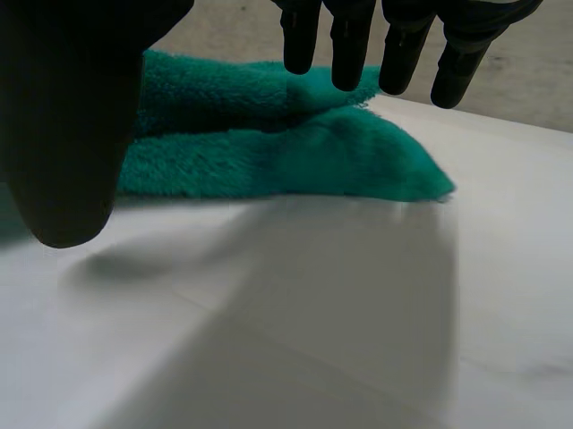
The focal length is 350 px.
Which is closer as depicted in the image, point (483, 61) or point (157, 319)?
point (157, 319)

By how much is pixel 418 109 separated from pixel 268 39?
29.9cm

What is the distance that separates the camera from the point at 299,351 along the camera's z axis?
147 millimetres

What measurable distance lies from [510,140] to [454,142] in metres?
0.090

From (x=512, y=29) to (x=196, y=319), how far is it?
55.1 centimetres

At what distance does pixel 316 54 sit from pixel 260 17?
12.5 centimetres

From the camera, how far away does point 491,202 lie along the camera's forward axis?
0.834ft

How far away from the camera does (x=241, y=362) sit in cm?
14.2

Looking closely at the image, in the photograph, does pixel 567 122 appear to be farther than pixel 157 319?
Yes

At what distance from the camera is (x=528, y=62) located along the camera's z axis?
0.474 meters

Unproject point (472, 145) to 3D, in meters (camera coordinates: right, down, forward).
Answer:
(0.197, -0.069, 0.365)

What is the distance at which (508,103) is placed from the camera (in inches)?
19.74

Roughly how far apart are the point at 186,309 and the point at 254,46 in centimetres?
59.5

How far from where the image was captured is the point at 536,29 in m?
0.458

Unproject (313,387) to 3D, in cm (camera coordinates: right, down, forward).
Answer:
(1.2, 6.8, 13.5)

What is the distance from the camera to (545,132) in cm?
46.4

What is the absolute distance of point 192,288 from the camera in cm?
17.0

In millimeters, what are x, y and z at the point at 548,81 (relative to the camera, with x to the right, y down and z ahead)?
(359, -176, 473)

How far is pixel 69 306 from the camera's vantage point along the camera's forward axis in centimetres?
15.7
